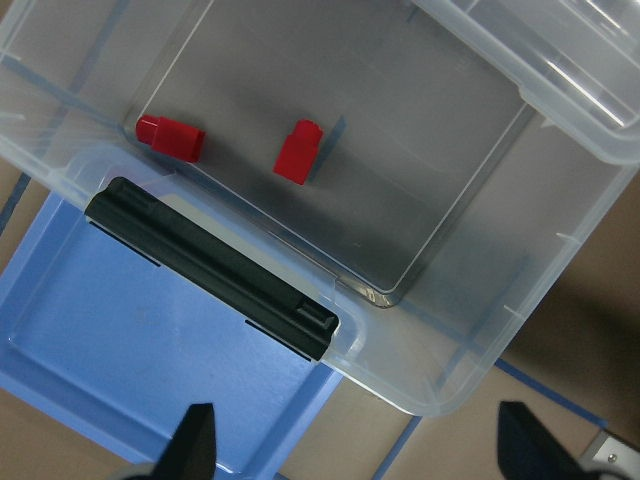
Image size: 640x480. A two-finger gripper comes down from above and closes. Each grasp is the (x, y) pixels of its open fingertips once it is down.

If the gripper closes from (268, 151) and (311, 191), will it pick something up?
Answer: Yes

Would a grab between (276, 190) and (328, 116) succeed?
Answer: Yes

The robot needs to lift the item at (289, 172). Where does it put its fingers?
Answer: [[274, 140], [324, 162]]

